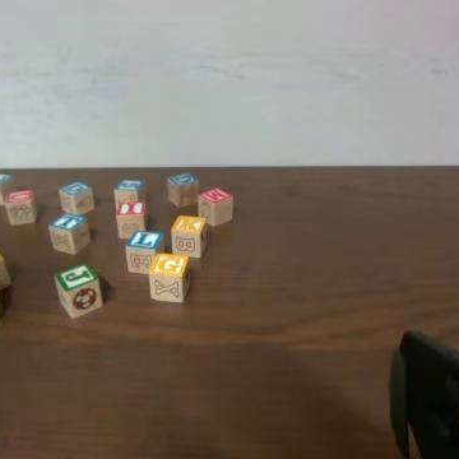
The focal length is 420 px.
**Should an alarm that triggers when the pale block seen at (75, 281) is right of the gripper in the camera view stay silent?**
Yes

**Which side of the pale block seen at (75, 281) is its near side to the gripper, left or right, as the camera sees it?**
Right

